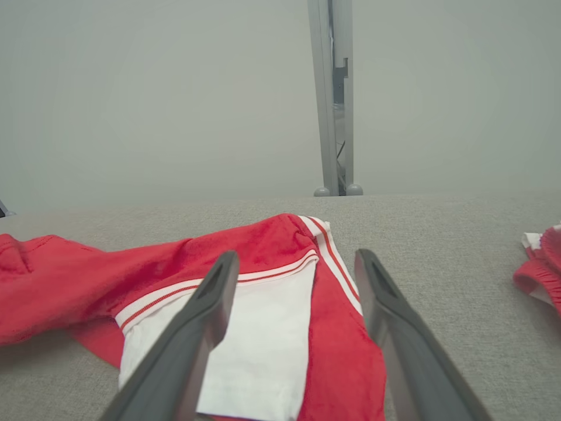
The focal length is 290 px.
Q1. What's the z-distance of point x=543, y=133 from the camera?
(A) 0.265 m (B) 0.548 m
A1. (B) 0.548 m

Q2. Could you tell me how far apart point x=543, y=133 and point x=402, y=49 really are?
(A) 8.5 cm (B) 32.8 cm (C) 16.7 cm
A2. (B) 32.8 cm

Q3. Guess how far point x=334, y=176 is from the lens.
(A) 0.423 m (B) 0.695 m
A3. (B) 0.695 m

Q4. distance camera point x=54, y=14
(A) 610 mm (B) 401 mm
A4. (A) 610 mm

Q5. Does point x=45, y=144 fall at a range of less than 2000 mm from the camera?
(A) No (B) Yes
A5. (B) Yes

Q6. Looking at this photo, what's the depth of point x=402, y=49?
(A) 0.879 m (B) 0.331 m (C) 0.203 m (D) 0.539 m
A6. (D) 0.539 m

